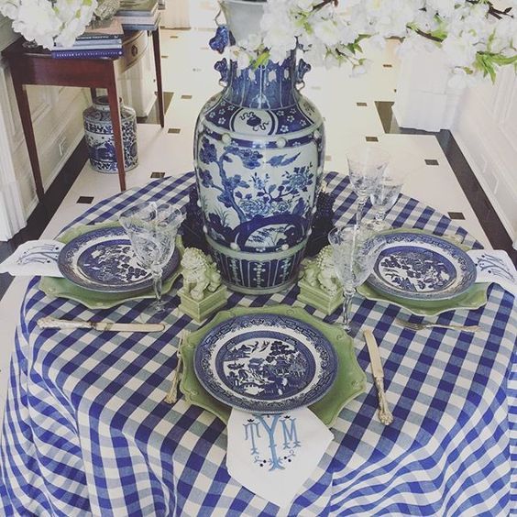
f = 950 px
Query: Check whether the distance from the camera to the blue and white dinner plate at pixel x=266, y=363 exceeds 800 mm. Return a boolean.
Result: True
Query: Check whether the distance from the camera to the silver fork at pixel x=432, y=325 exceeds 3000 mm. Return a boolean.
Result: False
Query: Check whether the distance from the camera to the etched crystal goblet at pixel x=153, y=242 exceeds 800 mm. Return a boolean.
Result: True
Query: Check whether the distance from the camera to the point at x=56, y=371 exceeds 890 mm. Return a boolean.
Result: True
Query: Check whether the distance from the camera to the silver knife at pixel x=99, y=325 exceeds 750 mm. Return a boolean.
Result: True
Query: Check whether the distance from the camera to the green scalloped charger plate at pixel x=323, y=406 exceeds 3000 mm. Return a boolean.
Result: False
